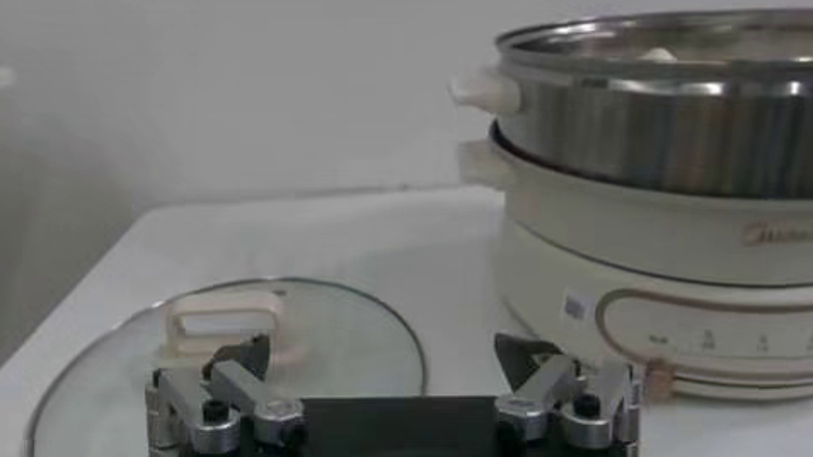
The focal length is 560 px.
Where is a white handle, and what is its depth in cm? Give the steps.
Position in the image: (488, 91)
Edges: (449, 91), (518, 91)
Apparent size = 518 - 449 = 69 px
True size ≈ 4.8 cm
Depth = focal length * true size / apparent size = 560 * 4.8 / 69 = 39.0 cm
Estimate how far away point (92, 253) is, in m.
0.808
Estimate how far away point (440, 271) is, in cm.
55.0
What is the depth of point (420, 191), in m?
0.746
